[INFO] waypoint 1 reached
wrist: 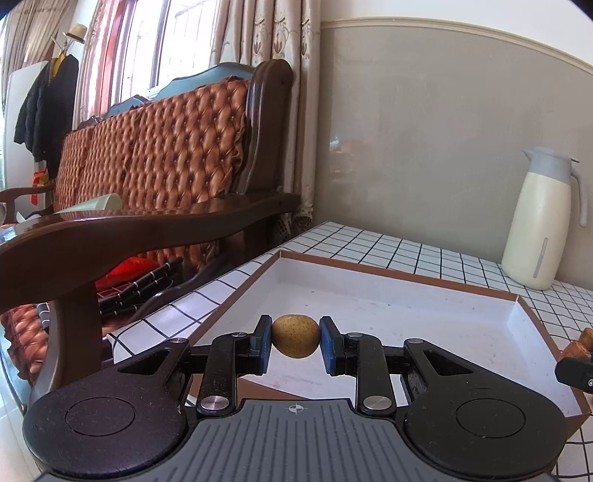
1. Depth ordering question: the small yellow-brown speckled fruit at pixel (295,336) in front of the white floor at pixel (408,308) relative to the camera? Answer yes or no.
yes
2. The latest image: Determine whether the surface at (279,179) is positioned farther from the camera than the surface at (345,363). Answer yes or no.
yes
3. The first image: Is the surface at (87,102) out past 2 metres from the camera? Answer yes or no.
no
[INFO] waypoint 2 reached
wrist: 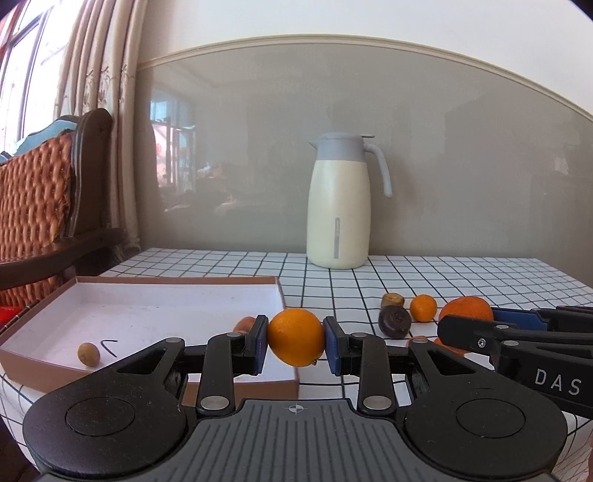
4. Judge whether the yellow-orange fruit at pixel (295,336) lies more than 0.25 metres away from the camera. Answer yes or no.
no
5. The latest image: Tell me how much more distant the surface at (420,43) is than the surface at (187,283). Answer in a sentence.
That's about 0.160 metres.
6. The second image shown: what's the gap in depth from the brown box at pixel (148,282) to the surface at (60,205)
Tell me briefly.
0.129 metres more distance.
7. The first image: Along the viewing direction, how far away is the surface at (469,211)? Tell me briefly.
0.542 metres.
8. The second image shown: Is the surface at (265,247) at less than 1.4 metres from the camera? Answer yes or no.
yes
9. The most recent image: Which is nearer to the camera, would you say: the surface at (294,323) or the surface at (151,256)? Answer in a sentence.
It's the surface at (294,323).
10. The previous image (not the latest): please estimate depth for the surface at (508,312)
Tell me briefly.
Close to 0.277 metres.
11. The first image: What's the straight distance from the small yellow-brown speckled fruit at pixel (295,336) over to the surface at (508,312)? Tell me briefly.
Just about 0.313 metres.
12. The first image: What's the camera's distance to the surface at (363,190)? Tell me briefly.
Maybe 0.659 metres.
